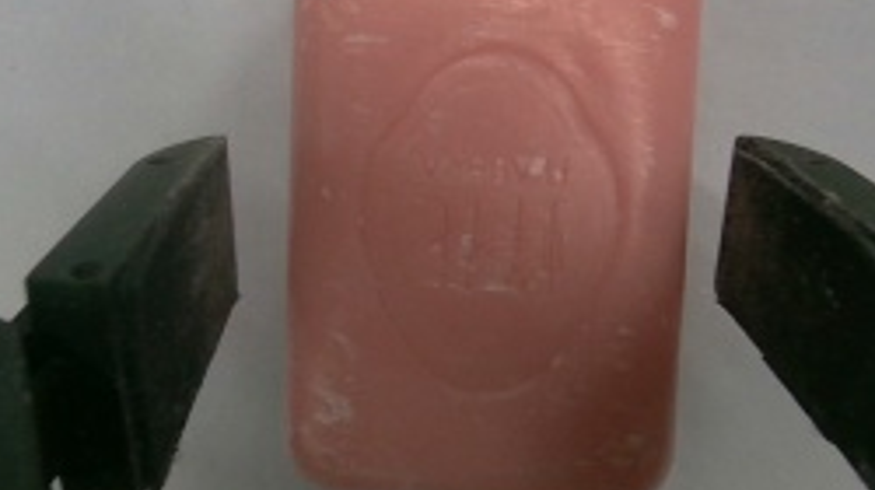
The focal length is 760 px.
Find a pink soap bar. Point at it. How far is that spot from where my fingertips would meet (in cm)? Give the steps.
Where the fingertips would meet: pixel (478, 194), depth ≈ 11.2 cm
Pink soap bar: pixel (491, 204), depth ≈ 9.2 cm
Forward = object depth − fingertip depth = 9.2 − 11.2 = -2.0 cm
Right of the fingertips ≈ 0.0 cm
Down from the fingertips ≈ 0.0 cm
Total distance = √(forward² + right² + down²) = √((-2.0)² + 0.0² + 0.0²) = 2.0 cm
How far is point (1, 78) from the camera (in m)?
0.124
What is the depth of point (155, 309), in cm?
7.1
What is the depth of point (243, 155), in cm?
12.2
